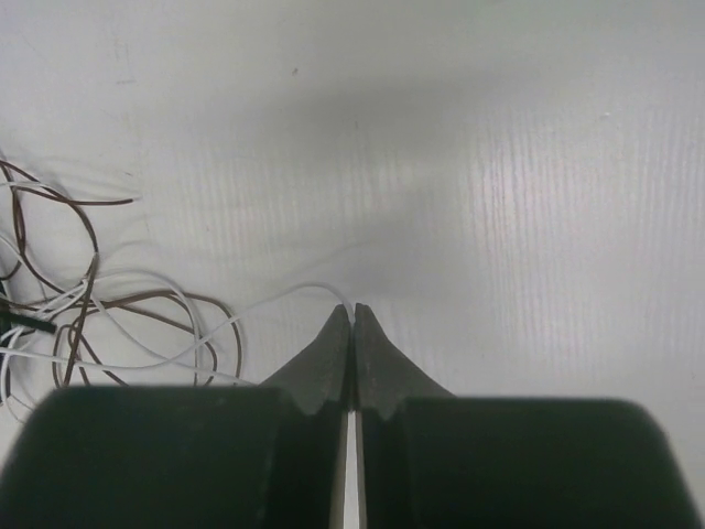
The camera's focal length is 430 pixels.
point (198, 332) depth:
22.6 cm
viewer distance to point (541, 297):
19.3 cm
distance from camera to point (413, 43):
18.2 cm
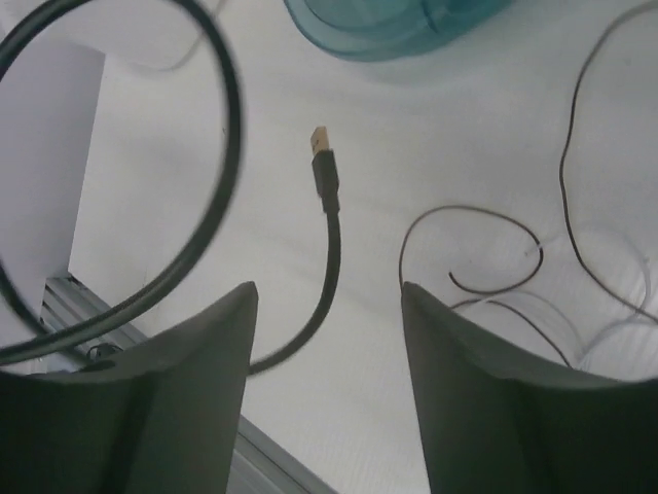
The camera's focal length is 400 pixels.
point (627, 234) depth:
23.3 cm
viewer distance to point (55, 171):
62.8 cm
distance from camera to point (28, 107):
57.6 cm
